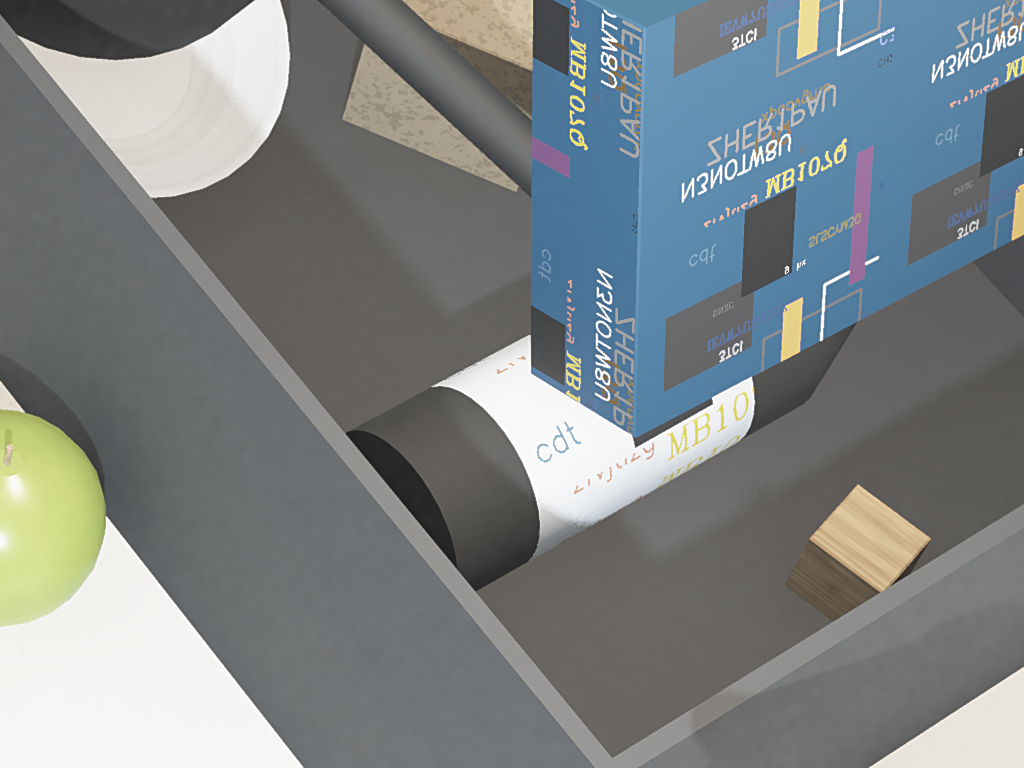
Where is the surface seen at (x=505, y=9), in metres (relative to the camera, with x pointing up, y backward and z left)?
(0.152, -1.465, 0.003)

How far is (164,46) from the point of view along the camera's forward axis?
142.1 cm

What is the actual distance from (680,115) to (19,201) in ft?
0.81

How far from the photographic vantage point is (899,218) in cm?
137.1

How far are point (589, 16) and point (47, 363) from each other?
262 millimetres

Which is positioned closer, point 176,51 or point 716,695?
point 716,695

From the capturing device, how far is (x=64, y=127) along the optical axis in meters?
1.27

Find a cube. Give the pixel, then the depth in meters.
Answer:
[856,555], 1.397 meters

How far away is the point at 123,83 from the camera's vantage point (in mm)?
1457

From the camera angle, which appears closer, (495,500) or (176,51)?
(495,500)

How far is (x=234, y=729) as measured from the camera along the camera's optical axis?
1337 millimetres

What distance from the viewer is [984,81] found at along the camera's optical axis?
1.37 metres

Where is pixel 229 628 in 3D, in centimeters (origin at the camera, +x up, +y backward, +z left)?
(-9.0, -133.3, 10.4)

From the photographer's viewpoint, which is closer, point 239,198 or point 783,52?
point 783,52

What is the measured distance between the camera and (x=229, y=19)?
1427mm

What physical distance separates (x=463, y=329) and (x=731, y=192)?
7.92 inches

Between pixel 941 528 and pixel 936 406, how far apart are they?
0.198ft

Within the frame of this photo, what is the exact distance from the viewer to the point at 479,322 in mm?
1466
